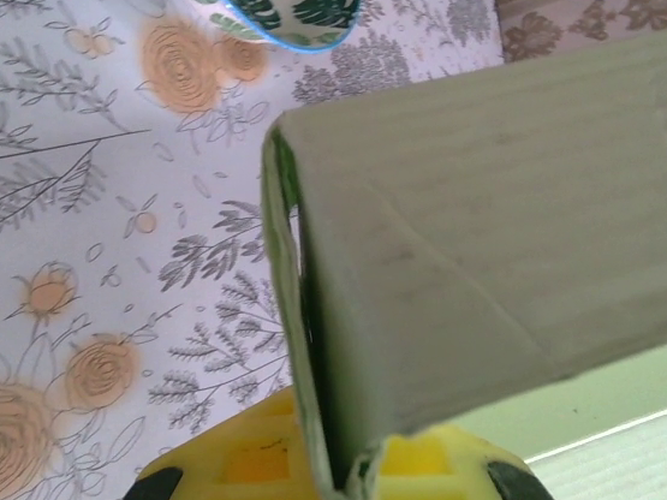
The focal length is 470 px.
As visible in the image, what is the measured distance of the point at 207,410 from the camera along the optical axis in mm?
225

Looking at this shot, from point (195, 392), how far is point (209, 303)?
42 mm

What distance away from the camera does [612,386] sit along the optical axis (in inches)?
5.34

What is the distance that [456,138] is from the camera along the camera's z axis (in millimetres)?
61

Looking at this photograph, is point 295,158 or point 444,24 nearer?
point 295,158

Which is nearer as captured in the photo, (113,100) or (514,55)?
(113,100)

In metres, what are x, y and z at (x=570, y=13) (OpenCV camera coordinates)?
(0.291, -0.290, 0.569)

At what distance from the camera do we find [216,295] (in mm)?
233

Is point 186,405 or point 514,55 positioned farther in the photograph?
point 514,55

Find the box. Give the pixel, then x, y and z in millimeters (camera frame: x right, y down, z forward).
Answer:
(478, 230), at (17, -2, 56)

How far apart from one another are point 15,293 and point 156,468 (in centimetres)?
13.5

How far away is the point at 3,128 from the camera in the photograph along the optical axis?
163mm

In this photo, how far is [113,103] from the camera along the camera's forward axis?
19.5 centimetres

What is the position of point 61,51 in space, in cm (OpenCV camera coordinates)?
(-10.7, -7.8, 17.9)

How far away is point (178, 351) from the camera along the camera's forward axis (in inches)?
8.45

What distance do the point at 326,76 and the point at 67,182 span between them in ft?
0.602

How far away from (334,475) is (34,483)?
0.529 ft

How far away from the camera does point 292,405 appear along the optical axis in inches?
3.25
